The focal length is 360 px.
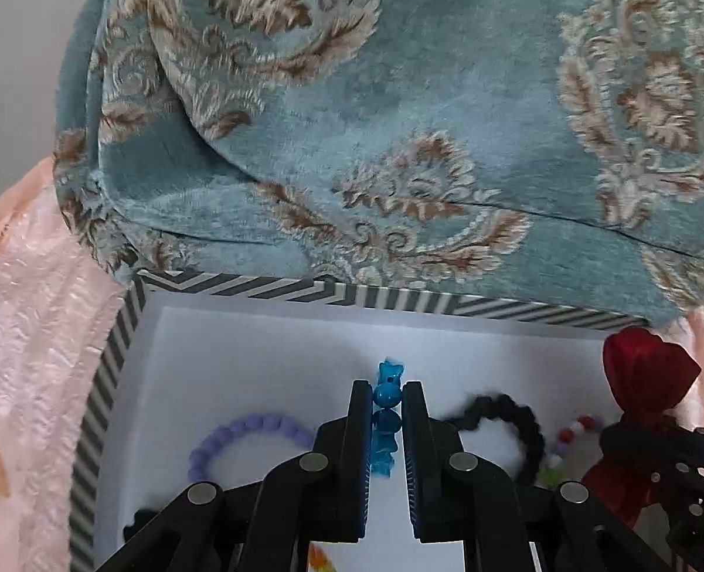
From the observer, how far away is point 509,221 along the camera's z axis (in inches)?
9.34

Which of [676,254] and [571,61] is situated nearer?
[571,61]

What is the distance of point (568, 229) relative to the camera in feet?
0.790

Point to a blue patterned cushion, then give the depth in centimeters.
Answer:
(448, 101), 21.1 centimeters

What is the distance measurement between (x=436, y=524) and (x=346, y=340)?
145 millimetres

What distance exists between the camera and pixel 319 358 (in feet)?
0.645

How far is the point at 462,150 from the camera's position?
0.223 metres

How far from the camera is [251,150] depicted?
23.8 cm

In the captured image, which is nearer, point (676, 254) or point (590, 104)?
point (590, 104)

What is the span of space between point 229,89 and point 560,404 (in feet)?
0.967

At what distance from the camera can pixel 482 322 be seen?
0.661ft

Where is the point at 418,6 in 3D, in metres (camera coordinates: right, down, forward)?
(0.035, -0.171, 0.168)

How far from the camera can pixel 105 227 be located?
0.222 meters

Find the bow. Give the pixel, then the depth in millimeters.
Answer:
(647, 374), 135 millimeters

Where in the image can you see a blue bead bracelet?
(389, 390)

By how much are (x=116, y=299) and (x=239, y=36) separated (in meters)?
0.196

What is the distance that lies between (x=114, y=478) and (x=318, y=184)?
223 millimetres

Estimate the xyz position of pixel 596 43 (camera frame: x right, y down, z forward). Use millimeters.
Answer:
(165, -177, 167)

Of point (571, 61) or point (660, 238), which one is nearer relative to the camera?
point (571, 61)

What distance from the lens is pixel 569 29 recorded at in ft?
0.546
